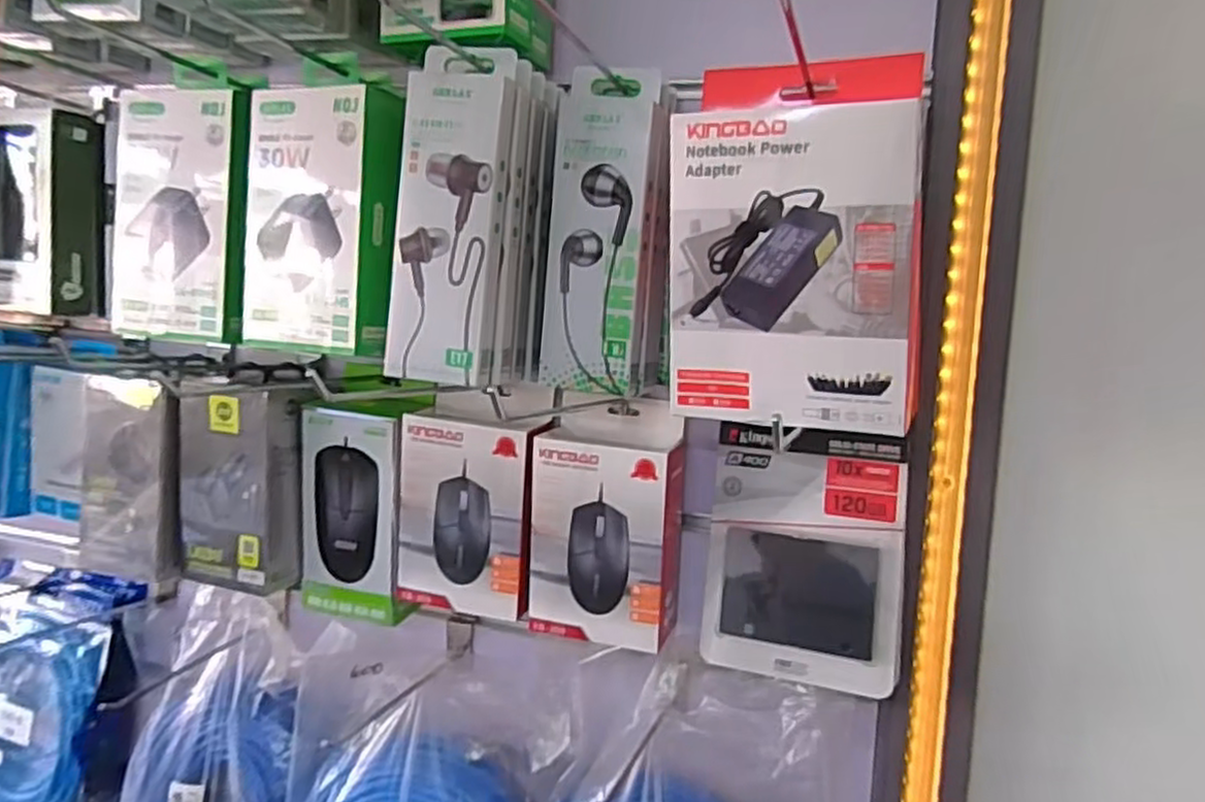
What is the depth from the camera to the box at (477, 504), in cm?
55.0
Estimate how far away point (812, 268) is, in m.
0.395
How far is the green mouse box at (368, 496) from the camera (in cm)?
56.7
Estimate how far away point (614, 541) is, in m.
0.501
